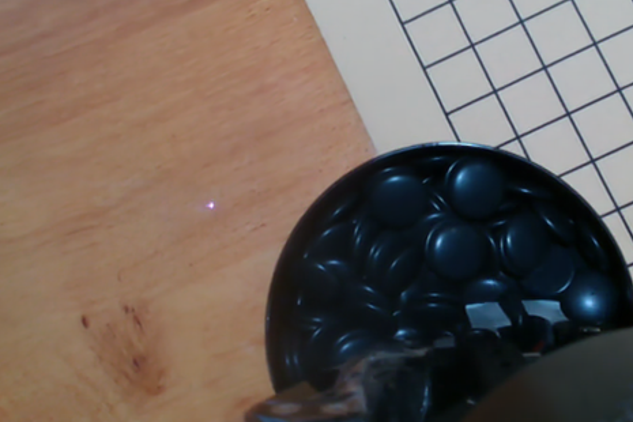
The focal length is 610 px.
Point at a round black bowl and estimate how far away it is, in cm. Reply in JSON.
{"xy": [448, 228], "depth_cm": 22.2}
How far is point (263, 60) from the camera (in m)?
0.277
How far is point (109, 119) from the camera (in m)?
0.278
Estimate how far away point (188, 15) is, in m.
0.281
